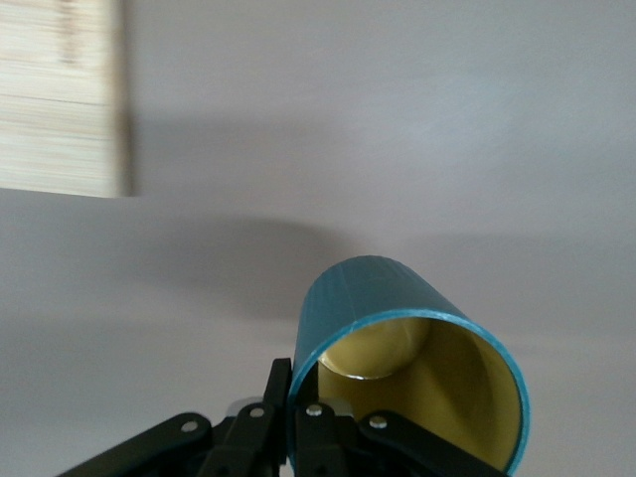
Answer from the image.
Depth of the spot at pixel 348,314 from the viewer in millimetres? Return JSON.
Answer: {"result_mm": 131}
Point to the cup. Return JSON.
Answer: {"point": [413, 363]}
